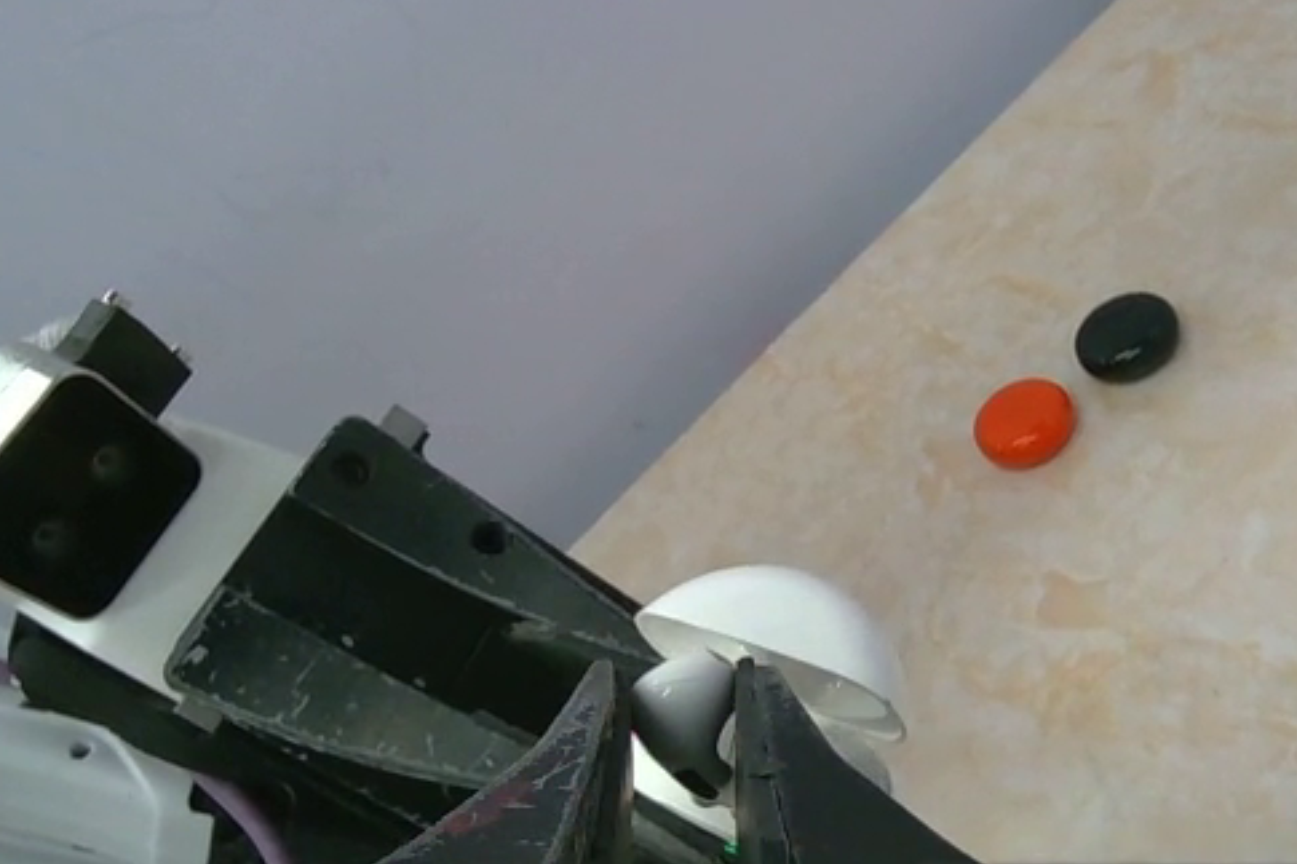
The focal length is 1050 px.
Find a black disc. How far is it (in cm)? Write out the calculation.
Location: (1132, 333)
Opposite edges: (1076, 337), (1177, 337)
Apparent span = 1177 - 1076 = 101 px
Real span ≈ 4.7 cm
Depth = focal length × real span / apparent span = 1050 × 4.7 / 101 = 48.9 cm
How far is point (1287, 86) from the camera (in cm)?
56.2
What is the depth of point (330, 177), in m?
0.603
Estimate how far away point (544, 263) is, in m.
0.678
